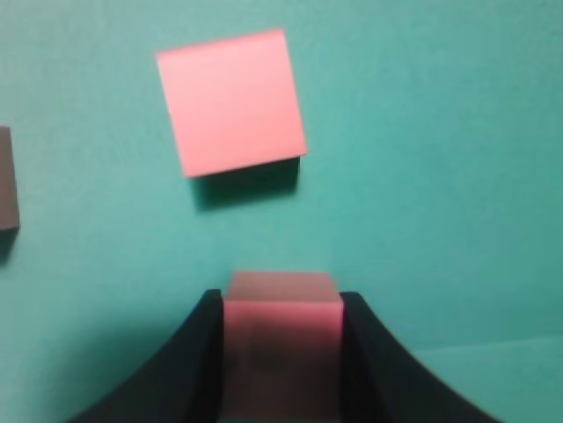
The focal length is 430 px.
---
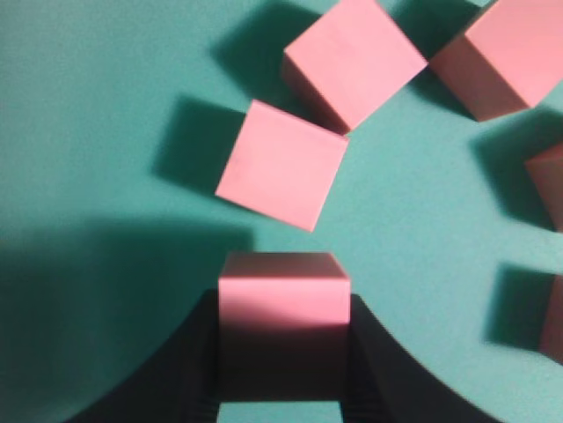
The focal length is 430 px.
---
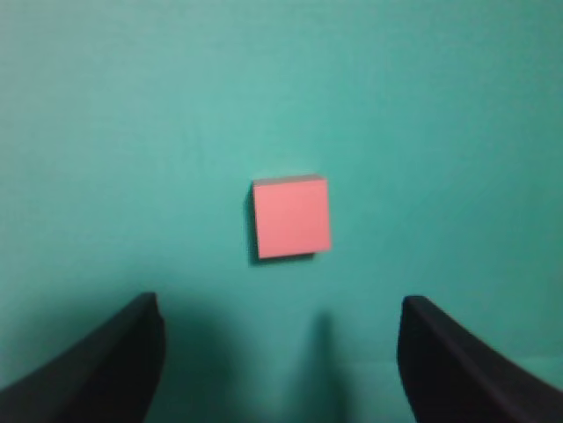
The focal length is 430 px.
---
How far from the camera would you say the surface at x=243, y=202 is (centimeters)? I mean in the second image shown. Around 12.3 centimetres.
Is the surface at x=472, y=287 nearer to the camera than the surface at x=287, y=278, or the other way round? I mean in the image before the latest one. The surface at x=287, y=278 is in front.
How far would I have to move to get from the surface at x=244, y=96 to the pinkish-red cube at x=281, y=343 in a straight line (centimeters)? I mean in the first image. 6.0 centimetres
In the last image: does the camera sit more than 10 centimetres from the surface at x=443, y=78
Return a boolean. true
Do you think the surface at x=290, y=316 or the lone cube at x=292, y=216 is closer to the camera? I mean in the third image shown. The nearer one is the lone cube at x=292, y=216.
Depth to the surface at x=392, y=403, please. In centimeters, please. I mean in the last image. Approximately 22.5 centimetres.
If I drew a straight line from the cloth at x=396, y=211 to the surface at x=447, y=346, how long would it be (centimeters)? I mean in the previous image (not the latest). My estimate is 5.2 centimetres.
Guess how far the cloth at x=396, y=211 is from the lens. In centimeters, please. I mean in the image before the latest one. Roughly 15.6 centimetres.
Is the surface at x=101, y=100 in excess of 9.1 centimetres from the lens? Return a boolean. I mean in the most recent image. true
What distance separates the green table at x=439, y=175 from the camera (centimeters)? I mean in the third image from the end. 13.0 centimetres or so.
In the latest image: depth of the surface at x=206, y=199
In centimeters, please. Estimated at 20.7 centimetres.
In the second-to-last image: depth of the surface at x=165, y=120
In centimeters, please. It's about 15.0 centimetres away.
